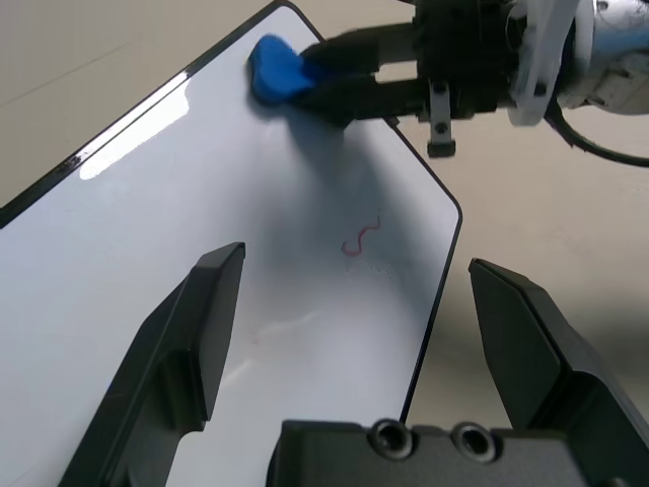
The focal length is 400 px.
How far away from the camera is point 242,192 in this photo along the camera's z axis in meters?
0.237

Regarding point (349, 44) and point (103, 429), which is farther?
point (349, 44)

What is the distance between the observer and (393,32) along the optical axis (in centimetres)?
23.3

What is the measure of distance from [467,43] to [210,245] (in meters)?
0.167

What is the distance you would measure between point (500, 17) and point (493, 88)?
0.032 meters

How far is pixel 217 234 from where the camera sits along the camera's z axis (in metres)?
0.220

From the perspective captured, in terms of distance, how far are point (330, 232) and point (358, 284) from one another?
41mm

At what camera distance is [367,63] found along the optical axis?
0.245 m

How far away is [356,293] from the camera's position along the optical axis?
10.89 inches

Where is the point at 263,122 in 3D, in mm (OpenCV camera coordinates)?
(-39, -79, 256)

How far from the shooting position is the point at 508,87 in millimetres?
203

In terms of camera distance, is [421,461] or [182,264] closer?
[421,461]

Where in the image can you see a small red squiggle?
[359,237]

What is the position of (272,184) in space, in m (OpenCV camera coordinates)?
(-0.033, -0.039, 0.252)

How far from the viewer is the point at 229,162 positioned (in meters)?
0.235

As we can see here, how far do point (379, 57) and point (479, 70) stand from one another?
0.065m

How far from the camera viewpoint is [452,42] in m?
0.200
